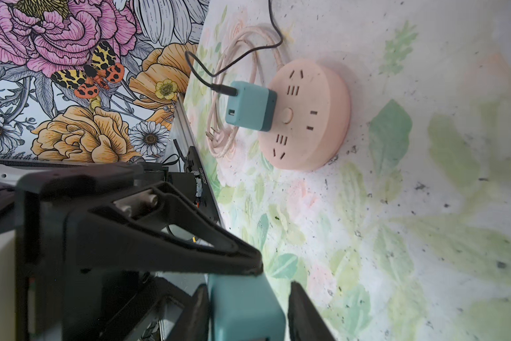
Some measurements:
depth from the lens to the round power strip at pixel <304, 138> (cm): 20.3
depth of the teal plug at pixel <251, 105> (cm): 22.2
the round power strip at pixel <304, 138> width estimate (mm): 76
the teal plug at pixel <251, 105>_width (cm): 4.9
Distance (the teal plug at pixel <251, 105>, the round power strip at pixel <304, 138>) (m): 0.061
